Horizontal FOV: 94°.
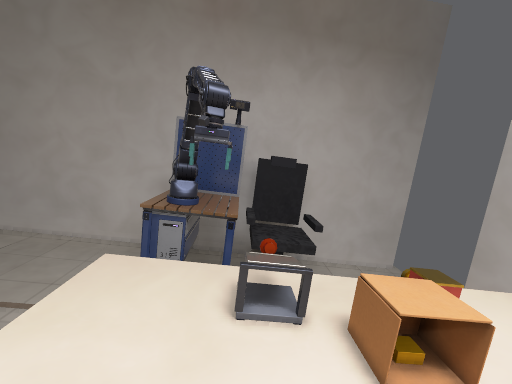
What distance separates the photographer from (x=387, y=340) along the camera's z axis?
1.424 ft

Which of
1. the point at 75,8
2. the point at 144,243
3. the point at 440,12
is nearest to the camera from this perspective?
the point at 144,243

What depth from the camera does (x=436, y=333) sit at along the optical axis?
535mm

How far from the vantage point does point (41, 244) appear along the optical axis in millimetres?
2489

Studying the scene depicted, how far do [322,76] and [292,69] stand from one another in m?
0.345

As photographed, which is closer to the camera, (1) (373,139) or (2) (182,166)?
(2) (182,166)

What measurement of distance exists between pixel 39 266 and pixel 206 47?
8.585 feet

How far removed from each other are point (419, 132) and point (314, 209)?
152.6 cm

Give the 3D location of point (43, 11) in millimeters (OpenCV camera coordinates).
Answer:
(-2136, -1814, 2408)

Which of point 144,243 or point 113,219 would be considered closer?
point 144,243

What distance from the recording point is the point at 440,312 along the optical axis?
0.432 metres

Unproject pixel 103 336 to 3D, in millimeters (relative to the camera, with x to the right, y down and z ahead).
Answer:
(-295, 279, 463)

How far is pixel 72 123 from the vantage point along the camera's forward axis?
2.586 m

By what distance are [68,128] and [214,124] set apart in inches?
104.90

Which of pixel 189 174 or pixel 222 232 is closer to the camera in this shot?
pixel 189 174

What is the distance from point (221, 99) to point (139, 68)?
7.669 feet

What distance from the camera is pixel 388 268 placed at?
3.074 m

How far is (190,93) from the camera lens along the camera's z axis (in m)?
1.207

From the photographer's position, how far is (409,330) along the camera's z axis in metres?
0.585

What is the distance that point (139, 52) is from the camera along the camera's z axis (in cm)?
251.7

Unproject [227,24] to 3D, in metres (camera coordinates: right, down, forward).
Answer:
(-0.300, -1.765, 2.525)

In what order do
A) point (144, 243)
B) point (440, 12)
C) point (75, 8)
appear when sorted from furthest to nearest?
point (440, 12) > point (75, 8) > point (144, 243)

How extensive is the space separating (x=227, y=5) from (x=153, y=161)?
1.827m
